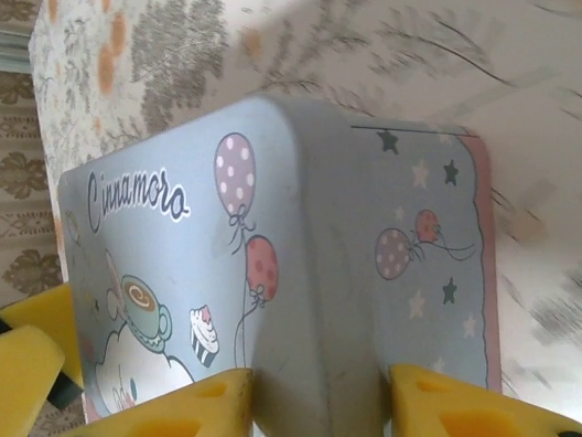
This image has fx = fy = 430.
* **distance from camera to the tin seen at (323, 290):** 7cm
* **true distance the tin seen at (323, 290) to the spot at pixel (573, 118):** 8cm
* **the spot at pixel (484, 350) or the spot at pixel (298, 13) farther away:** The spot at pixel (298, 13)
